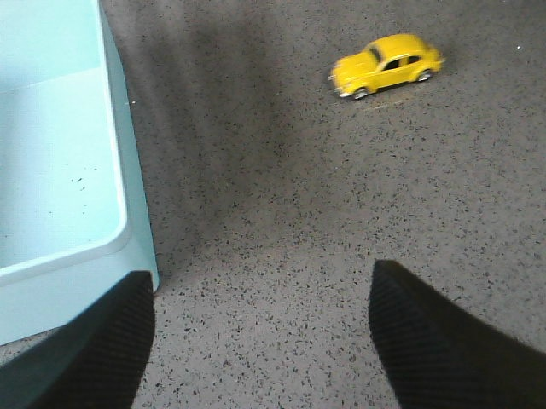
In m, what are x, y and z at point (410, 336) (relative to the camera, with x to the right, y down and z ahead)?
(0.029, 0.032, 0.090)

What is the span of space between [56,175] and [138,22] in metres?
0.254

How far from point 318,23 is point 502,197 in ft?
0.985

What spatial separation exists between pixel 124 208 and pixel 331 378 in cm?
17.5

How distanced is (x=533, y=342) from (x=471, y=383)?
0.895ft

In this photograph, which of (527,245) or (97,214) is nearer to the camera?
(527,245)

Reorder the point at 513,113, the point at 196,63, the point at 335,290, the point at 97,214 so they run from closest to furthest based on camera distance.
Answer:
the point at 335,290 → the point at 97,214 → the point at 513,113 → the point at 196,63

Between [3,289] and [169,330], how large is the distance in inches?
4.43

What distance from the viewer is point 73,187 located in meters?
0.387

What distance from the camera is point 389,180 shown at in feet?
1.226

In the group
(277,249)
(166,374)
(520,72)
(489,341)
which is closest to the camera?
(489,341)

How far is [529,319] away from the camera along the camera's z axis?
0.970 ft

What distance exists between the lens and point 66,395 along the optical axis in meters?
0.069

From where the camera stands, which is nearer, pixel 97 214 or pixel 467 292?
pixel 467 292

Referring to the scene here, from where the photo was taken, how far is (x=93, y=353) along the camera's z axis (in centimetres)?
7.8

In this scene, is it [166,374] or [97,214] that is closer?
[166,374]

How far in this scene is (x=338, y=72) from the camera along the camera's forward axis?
423 mm

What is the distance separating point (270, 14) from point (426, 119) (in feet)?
0.820

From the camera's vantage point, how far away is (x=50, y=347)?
0.077 m

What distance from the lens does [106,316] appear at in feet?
0.290

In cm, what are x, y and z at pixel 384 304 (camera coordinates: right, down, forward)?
(2.8, 3.0, 10.5)

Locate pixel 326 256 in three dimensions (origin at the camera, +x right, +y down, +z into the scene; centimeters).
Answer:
(4.2, 5.7, 33.5)

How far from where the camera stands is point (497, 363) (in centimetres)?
6.9
